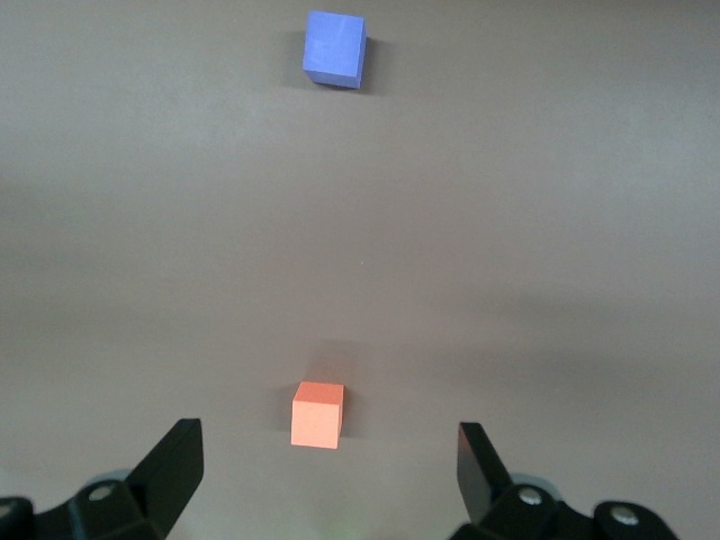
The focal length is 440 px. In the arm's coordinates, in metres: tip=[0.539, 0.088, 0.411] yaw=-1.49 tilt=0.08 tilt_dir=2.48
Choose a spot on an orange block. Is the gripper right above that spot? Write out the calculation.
Orange block: pixel (318, 399)
Going straight down, the gripper lands at: (369, 261)
Error right in the picture ≈ -0.066 m
Error up in the picture ≈ -0.177 m
Picture right, in the arm's axes = (cos(yaw), sin(yaw)) = (cos(-1.49), sin(-1.49)) = (0.081, -0.997)
Picture up, in the arm's axes = (-sin(yaw), cos(yaw)) = (0.997, 0.081)
Move = error right * picture right + error up * picture up = -0.066 * (0.081, -0.997) + (-0.177) * (0.997, 0.081) = (-0.182, 0.051) m
Goal = tip + move = (0.539, 0.088) + (-0.182, 0.051) = (0.357, 0.139) m
Length of the move = sqrt((-0.182)^2 + 0.051^2) = 0.189 m
Lined up (within 0.02 m)? 0.189 >= 0.02, so no
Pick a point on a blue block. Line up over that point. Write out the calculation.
Blue block: pixel (335, 38)
Going straight down, the gripper lands at: (369, 261)
Error right in the picture ≈ -0.033 m
Error up in the picture ≈ 0.250 m
Picture right, in the arm's axes = (cos(yaw), sin(yaw)) = (cos(-1.49), sin(-1.49)) = (0.081, -0.997)
Picture up, in the arm's axes = (-sin(yaw), cos(yaw)) = (0.997, 0.081)
Move = error right * picture right + error up * picture up = -0.033 * (0.081, -0.997) + 0.250 * (0.997, 0.081) = (0.247, 0.053) m
Goal = tip + move = (0.539, 0.088) + (0.247, 0.053) = (0.786, 0.141) m
Length of the move = sqrt(0.247^2 + 0.053^2) = 0.253 m
Already lined up (within 0.02 m)? 0.253 >= 0.02, so no
